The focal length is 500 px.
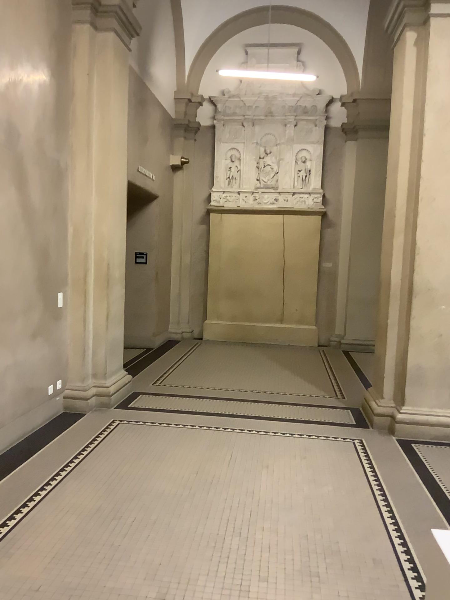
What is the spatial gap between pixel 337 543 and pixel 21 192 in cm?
350

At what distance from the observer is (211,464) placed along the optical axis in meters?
3.91

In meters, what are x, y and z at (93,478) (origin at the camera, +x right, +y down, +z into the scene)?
(-0.94, 1.33, 3.59)

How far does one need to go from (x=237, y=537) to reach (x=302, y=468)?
3.67 feet

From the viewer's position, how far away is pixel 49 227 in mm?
4887

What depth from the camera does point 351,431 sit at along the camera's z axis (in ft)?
15.5

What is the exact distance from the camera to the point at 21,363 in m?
4.28

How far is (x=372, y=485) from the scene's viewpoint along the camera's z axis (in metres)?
3.63

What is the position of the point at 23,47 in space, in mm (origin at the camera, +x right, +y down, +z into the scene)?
(-1635, -2009, 4062)

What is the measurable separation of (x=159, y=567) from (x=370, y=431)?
109 inches

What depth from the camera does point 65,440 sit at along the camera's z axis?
423cm

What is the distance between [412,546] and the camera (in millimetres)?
2816

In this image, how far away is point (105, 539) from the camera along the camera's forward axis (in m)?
2.84

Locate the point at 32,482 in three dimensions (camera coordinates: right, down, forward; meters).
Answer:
(-1.32, 1.31, 3.45)

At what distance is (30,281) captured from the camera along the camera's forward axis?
4406 mm

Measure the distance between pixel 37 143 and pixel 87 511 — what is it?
10.3 feet
